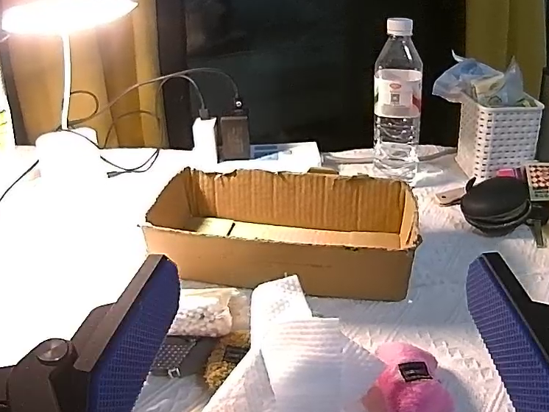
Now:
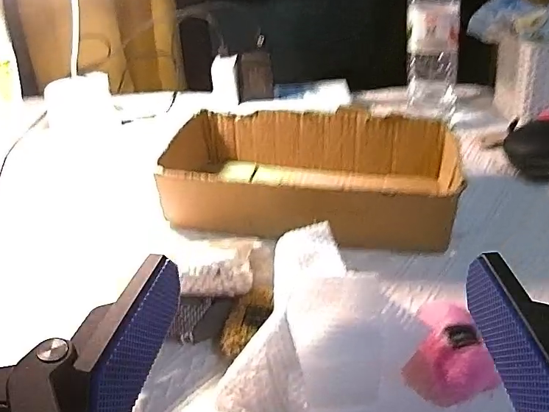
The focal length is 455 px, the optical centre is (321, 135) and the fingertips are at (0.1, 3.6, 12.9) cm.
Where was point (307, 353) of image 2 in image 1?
[279, 383]
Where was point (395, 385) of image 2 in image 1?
out of view
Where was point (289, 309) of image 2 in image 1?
[264, 347]
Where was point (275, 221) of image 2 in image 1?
[250, 273]
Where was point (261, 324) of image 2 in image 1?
[240, 359]
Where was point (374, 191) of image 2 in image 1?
[339, 245]
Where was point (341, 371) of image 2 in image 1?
[308, 399]
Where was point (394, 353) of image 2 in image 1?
[353, 386]
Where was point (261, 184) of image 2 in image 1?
[238, 238]
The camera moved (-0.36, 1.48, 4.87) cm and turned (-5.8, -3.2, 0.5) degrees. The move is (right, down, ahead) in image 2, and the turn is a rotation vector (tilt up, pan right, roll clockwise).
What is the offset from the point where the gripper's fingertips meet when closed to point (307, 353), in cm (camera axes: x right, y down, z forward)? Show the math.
Same point in image 1: (279, 383)
Lens distortion: too large to triangulate
Depth by eye ≈ 20.9 cm
Right of the camera ≈ -0.7 cm
Down from the camera ≈ 10.9 cm
From the fingertips = (right, down, depth) - fingertips = (-0.7, 10.9, 20.9) - (0.1, 3.6, 12.9) = (-0.8, 7.3, 8.0) cm
Between the fingers? no
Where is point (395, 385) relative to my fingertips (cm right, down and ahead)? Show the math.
Same point in image 1: out of view, so can't triangulate
Depth by eye ≈ 24.7 cm
Right of the camera ≈ 4.5 cm
Down from the camera ≈ 15.4 cm
From the fingertips = (right, down, depth) - fingertips = (4.5, 15.4, 24.7) - (0.1, 3.6, 12.9) = (4.4, 11.8, 11.8) cm
Between the fingers? no
